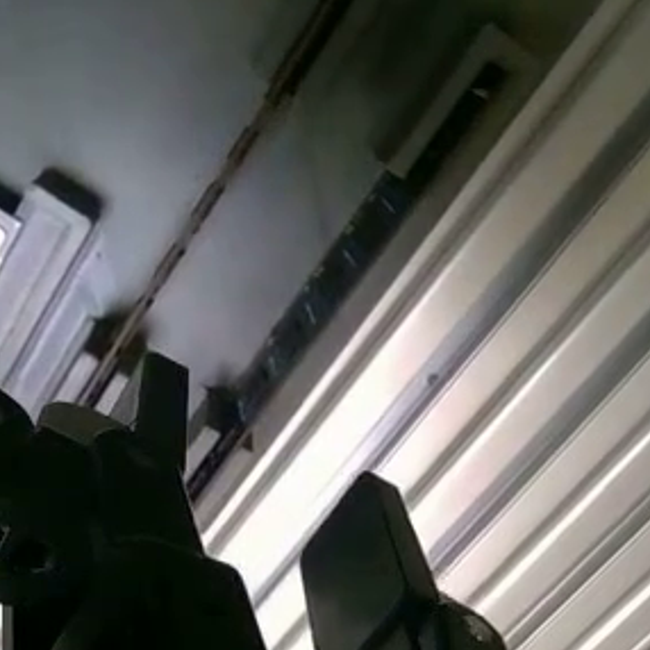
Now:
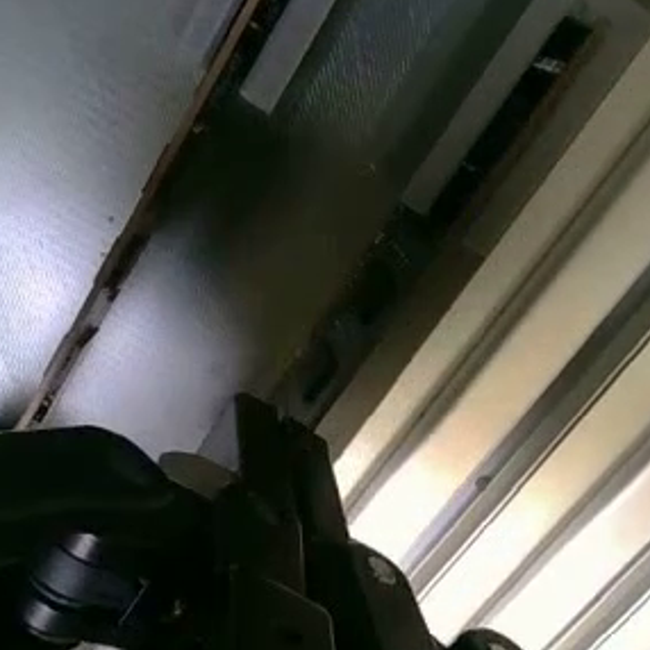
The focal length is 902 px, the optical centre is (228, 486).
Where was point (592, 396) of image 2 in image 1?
[513, 313]
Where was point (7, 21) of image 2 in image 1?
[141, 46]
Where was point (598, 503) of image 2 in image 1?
[518, 392]
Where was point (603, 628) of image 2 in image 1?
[522, 488]
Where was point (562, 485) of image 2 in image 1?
[493, 378]
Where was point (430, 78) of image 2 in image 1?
[409, 93]
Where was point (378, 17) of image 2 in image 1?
[377, 53]
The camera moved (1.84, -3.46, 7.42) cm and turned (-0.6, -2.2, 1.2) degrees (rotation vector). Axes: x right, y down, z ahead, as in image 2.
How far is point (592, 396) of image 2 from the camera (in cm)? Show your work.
In image 1: (513, 313)
Lens distortion: small
Corrected for the turn = (513, 313) rotated by (0.6, 2.2, -1.2) degrees = (548, 294)
Disparity in y = 294 - 396 = -102 px
Pixels from centre = 294 - 486 = -192 px
Depth = (focal length * move down - pixels from centre * move ahead) / disparity = (902 * (-3.46) - (-192) * 7.42) / (-102) = (-3120.92 - (-1424.64)) / (-102) = -1696.28 / (-102) = 16.6 cm
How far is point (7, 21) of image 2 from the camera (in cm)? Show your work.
In image 1: (141, 46)
Lens distortion: small
Corrected for the turn = (141, 46) rotated by (0.6, 2.2, -1.2) degrees = (166, 37)
Disparity in x = 166 - 7 = 159 px
Pixels from centre = 166 - 228 = -62 px
Depth = (focal length * move right - pixels from centre * move ahead) / disparity = (902 * 1.84 - (-62) * 7.42) / 159 = (1659.68 - (-460.04)) / 159 = 2119.72 / 159 = 13.3 cm
